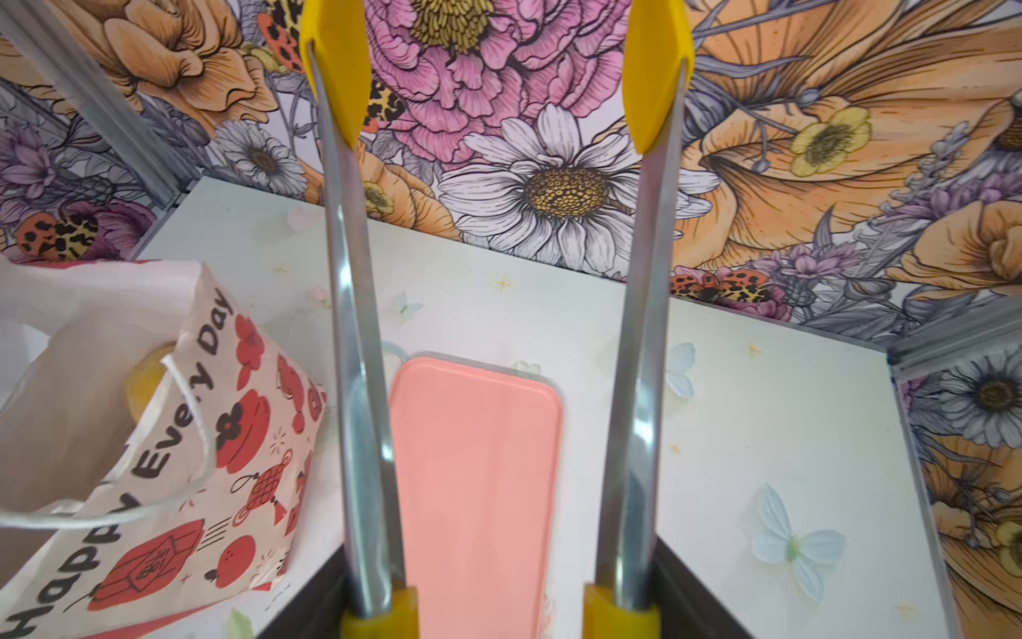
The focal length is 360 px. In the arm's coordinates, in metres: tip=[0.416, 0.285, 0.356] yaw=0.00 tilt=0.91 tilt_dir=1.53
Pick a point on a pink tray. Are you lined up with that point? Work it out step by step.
Pink tray: at (474, 420)
Spot straight below the gripper: (484, 522)
Gap right in the picture: about -0.017 m
Gap up in the picture: about 0.104 m
Picture right, in the arm's axes = (cos(yaw), sin(yaw)) = (cos(0.00), sin(0.00)) = (1.000, 0.000)
Picture up, in the arm's axes = (-sin(yaw), cos(yaw)) = (0.000, 1.000)
Move = gap right * picture right + gap up * picture up = -0.017 * (1.000, 0.000) + 0.104 * (0.000, 1.000) = (-0.017, 0.104) m
New position = tip + move = (0.416, 0.285) + (-0.017, 0.104) = (0.399, 0.389) m
Distance to move = sqrt((-0.017)^2 + 0.104^2) = 0.105 m
Lined up (within 0.02 m)? 0.105 >= 0.02, so no
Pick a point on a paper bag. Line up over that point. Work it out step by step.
Paper bag: at (112, 575)
Spot straight below the gripper: (484, 522)
Gap right in the picture: about -0.204 m
Gap up in the picture: about -0.025 m
Picture right, in the arm's axes = (cos(yaw), sin(yaw)) = (cos(0.00), sin(0.00)) = (1.000, 0.000)
Picture up, in the arm's axes = (-sin(yaw), cos(yaw)) = (0.000, 1.000)
Move = gap right * picture right + gap up * picture up = -0.204 * (1.000, 0.000) + (-0.025) * (0.000, 1.000) = (-0.204, -0.025) m
New position = tip + move = (0.416, 0.285) + (-0.204, -0.025) = (0.212, 0.260) m
Distance to move = sqrt((-0.204)^2 + (-0.025)^2) = 0.206 m
Already lined up (within 0.02 m)? 0.206 >= 0.02, so no
